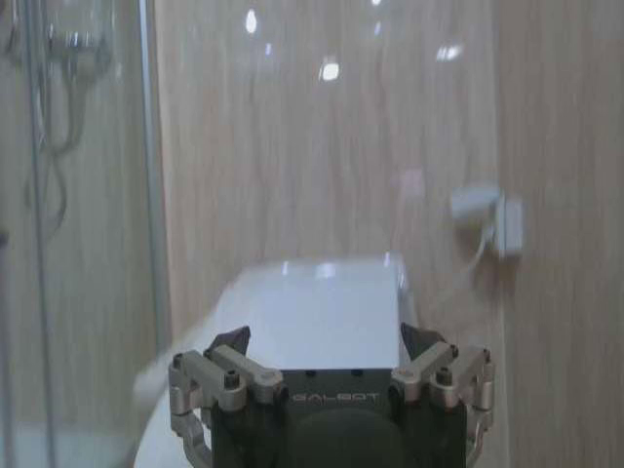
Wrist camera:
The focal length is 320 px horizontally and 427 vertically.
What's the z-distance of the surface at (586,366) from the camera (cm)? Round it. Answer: Around 48cm.
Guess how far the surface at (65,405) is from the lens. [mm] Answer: Around 757mm.
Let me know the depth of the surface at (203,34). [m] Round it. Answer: Around 1.02m.
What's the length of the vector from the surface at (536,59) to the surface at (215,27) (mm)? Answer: Around 886mm.
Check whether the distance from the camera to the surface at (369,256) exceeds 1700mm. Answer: Nope.
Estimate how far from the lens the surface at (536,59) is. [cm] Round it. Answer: Around 61cm.
